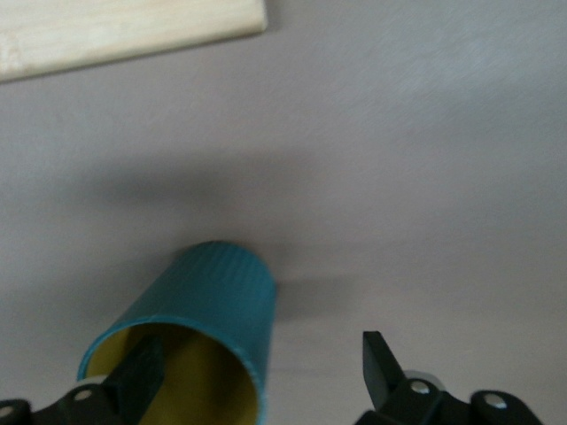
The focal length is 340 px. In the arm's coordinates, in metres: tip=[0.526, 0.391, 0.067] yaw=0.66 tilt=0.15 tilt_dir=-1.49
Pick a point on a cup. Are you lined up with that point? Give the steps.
Cup: pixel (221, 292)
Going straight down, the gripper lands at: (263, 338)
Offset right in the picture ≈ -0.020 m
Offset up in the picture ≈ 0.022 m
Picture right, in the arm's axes = (cos(yaw), sin(yaw)) = (cos(0.66), sin(0.66)) = (0.790, 0.613)
Picture up, in the arm's axes = (-sin(yaw), cos(yaw)) = (-0.613, 0.790)
Move = offset right * picture right + offset up * picture up = -0.020 * (0.790, 0.613) + 0.022 * (-0.613, 0.790) = (-0.029, 0.005) m
New position = tip + move = (0.526, 0.391) + (-0.029, 0.005) = (0.497, 0.396) m
Distance to move = sqrt((-0.029)^2 + 0.005^2) = 0.029 m
Lined up (within 0.02 m)? 0.029 >= 0.02, so no
